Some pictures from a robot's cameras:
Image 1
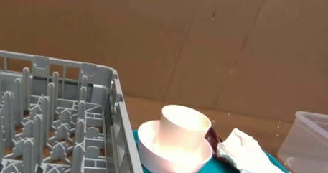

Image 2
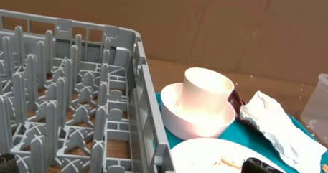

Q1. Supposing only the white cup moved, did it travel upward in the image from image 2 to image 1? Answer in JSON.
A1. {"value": "no"}

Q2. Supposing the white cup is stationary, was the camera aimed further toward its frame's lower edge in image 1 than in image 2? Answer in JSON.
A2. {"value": "no"}

